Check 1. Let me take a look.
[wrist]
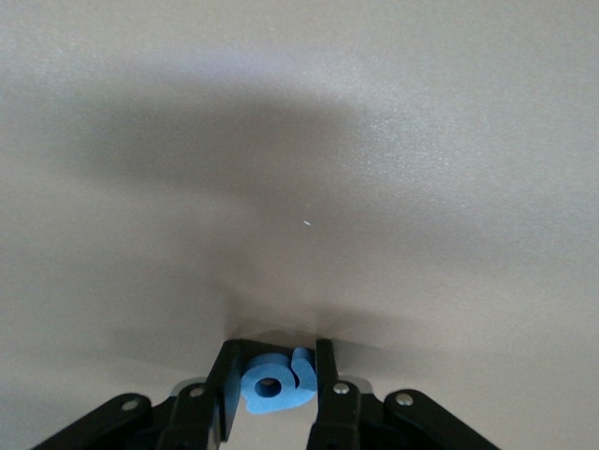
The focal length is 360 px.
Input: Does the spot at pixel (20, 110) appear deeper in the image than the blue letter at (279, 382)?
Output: No.
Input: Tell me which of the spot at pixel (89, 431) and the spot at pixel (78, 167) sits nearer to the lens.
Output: The spot at pixel (89, 431).
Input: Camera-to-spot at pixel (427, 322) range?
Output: 153 mm.
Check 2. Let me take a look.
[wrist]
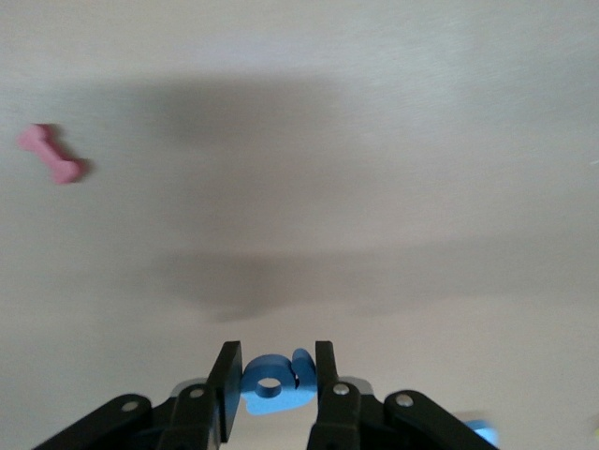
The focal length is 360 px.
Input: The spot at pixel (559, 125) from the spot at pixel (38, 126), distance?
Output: 280 mm.
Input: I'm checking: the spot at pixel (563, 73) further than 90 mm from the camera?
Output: Yes.
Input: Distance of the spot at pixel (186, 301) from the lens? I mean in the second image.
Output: 231 mm.
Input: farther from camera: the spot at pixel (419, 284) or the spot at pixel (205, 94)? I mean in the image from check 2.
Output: The spot at pixel (419, 284).
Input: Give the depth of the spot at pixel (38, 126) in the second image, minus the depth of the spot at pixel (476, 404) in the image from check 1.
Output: 33 mm.
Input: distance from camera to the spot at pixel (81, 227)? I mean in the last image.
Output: 215 mm.
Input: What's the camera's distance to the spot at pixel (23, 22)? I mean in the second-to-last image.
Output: 123 mm.
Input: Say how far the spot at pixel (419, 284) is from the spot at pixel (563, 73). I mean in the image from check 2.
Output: 135 mm.
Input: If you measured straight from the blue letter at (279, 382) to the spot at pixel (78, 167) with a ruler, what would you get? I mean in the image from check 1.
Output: 120 mm.
